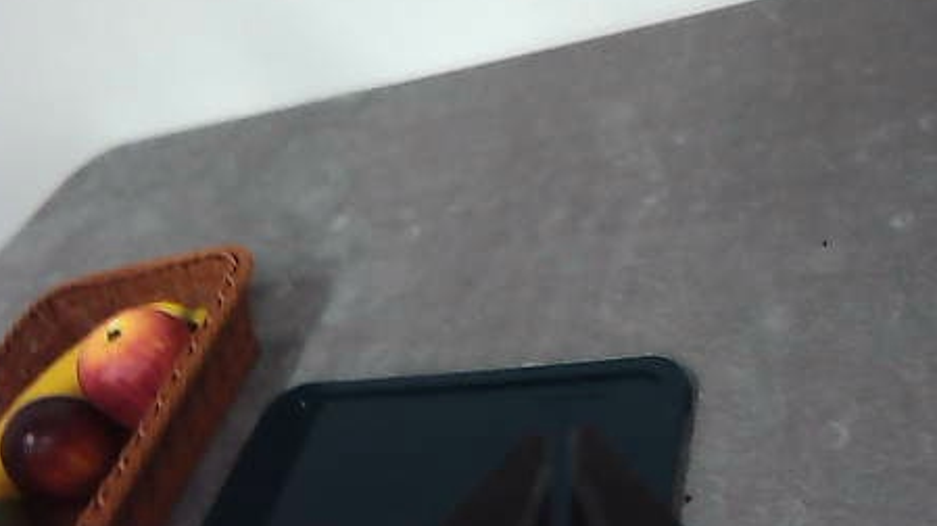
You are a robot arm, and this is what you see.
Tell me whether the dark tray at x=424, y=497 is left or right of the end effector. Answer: left
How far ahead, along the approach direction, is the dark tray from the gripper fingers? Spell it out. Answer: twenty-nine centimetres
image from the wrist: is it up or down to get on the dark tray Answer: down
